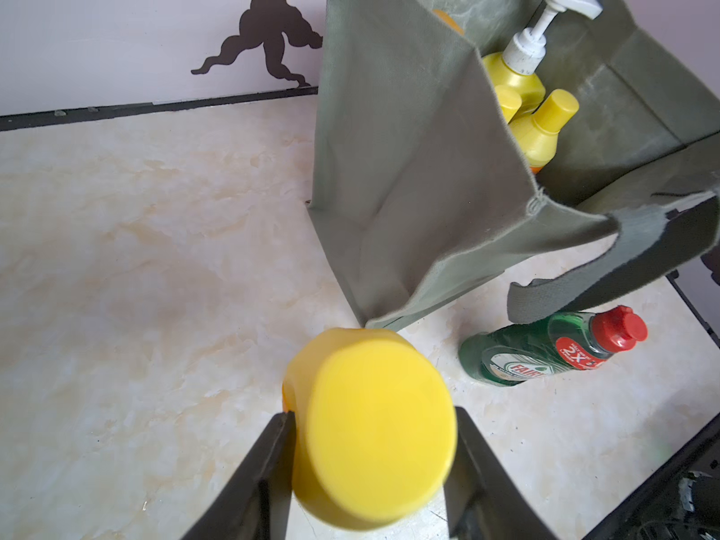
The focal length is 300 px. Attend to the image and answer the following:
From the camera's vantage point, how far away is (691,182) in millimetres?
205

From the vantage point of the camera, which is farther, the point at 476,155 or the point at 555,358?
the point at 555,358

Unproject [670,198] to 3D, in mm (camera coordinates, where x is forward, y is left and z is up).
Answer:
(207, -217, 47)

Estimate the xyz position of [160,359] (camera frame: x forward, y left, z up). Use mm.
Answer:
(339, 220, -92)

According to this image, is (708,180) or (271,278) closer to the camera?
(708,180)

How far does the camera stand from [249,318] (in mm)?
373

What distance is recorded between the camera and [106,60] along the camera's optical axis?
1.370 feet

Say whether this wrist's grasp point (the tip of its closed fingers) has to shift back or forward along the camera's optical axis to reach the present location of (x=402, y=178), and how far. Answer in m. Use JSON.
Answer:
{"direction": "forward", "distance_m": 0.148}

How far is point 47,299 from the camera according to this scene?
0.34 meters

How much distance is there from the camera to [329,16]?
208 millimetres

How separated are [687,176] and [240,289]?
43.2cm

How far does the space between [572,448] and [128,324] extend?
1.851ft

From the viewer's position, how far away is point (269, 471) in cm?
7.0

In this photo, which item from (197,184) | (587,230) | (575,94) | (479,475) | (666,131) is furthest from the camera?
(197,184)

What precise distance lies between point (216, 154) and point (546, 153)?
43.3 cm

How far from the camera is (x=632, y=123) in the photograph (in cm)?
26.2

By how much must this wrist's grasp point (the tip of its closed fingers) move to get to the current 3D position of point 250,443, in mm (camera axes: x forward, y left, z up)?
(232, 118, -126)

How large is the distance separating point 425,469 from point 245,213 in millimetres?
410

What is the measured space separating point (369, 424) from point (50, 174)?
1.737 feet

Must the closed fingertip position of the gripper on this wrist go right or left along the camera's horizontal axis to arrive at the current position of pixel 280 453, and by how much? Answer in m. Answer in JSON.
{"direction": "left", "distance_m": 0.021}

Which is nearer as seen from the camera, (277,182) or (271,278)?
(271,278)

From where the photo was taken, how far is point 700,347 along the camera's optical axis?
19.82 inches

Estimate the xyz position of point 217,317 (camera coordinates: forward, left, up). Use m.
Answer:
(0.366, 0.172, -0.053)

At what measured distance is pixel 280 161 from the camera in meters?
0.47

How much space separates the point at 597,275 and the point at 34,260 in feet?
1.78

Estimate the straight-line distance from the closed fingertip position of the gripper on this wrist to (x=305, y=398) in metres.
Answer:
0.03

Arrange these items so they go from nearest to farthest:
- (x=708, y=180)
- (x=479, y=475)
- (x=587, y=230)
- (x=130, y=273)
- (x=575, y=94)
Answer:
1. (x=479, y=475)
2. (x=587, y=230)
3. (x=708, y=180)
4. (x=575, y=94)
5. (x=130, y=273)
